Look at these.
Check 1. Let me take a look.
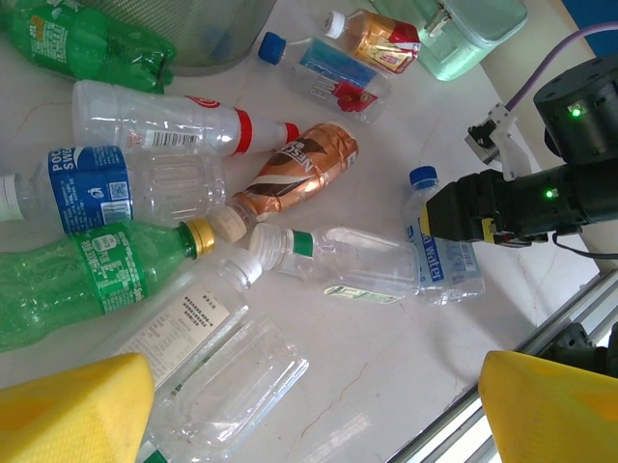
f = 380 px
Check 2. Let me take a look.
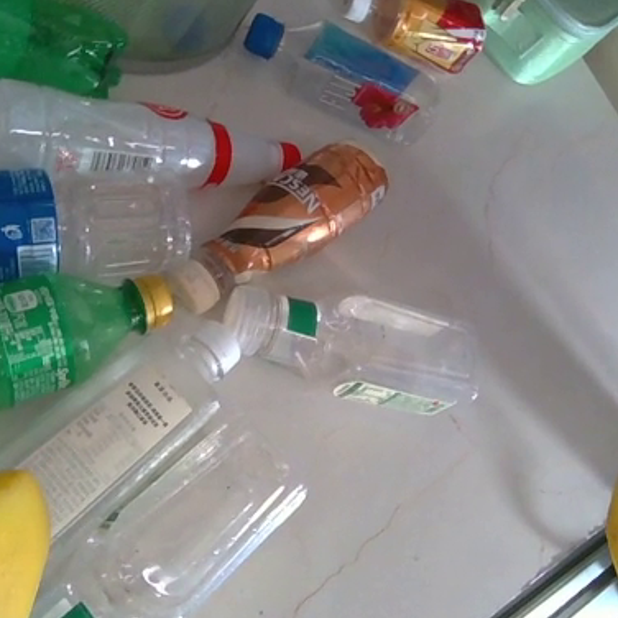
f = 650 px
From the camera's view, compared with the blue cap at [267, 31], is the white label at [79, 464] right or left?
Left.

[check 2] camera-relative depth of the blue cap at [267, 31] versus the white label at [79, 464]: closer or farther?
Farther.

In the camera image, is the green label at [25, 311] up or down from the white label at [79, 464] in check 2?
Up.

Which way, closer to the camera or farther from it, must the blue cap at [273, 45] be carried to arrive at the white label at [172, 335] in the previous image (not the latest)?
Closer.

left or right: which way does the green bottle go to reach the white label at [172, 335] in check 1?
Right.

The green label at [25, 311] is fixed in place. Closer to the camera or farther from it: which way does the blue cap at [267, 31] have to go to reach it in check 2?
Closer.

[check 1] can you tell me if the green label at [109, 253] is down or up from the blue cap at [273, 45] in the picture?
Down.

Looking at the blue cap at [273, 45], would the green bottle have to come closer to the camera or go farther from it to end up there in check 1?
Farther.

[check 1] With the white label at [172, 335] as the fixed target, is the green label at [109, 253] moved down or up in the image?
Down.

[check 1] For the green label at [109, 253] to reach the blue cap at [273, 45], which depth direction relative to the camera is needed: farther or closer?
Farther.

